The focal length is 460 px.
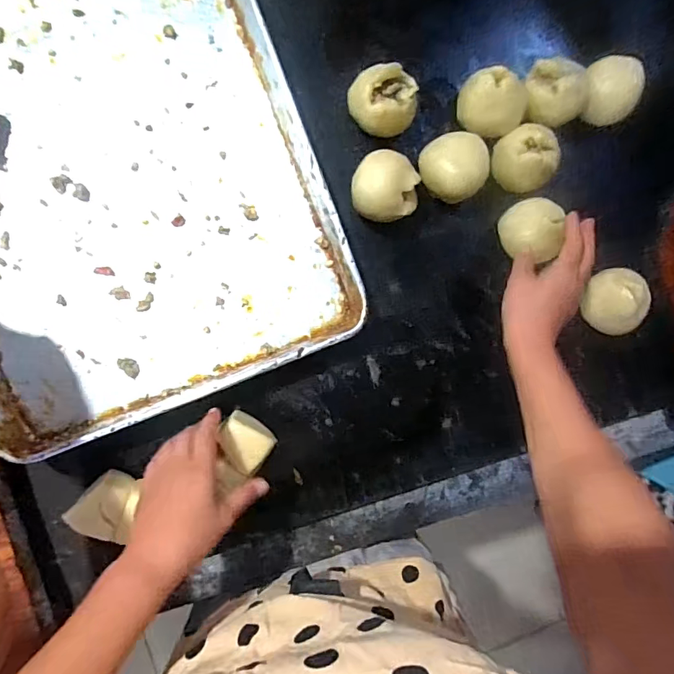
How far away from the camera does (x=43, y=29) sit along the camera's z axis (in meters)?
0.51

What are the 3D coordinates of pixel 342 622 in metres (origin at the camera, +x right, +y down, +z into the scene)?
(0.004, 0.196, 0.319)

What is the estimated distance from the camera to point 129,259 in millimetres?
516

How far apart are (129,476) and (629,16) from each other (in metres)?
0.82

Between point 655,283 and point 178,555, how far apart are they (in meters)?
0.61

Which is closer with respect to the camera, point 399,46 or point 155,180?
point 155,180

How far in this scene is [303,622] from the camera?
13.23 inches

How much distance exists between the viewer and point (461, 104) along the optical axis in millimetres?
543

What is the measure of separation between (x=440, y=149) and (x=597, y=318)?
0.895 feet

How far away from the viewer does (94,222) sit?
512 mm

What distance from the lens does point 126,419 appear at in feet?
1.55

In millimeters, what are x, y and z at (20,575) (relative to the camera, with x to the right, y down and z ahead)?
(-317, 238, 465)

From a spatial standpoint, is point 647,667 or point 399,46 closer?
point 647,667

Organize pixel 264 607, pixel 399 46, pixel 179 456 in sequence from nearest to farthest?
pixel 264 607, pixel 179 456, pixel 399 46

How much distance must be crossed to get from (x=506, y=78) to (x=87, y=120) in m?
0.47

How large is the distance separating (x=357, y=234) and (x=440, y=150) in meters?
0.13

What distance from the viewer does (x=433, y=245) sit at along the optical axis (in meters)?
0.56

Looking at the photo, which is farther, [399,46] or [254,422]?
[399,46]

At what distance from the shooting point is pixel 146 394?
20.21 inches

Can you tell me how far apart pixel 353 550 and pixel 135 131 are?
0.55 meters

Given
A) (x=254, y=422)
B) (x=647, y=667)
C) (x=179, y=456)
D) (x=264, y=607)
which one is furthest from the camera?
(x=254, y=422)

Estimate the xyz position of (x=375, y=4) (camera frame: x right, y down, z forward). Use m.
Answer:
(0.046, -0.399, 0.558)

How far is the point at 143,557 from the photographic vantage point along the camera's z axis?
35.6 cm
